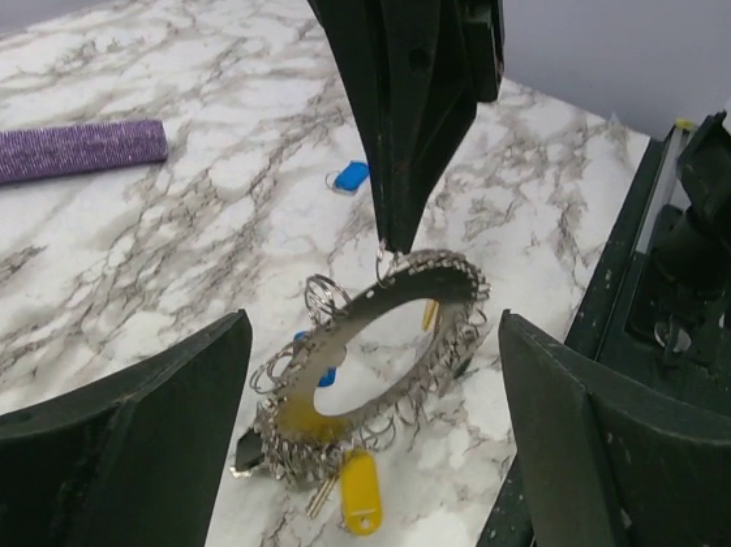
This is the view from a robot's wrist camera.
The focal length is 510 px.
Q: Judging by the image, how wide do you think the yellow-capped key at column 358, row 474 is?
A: 22 mm.
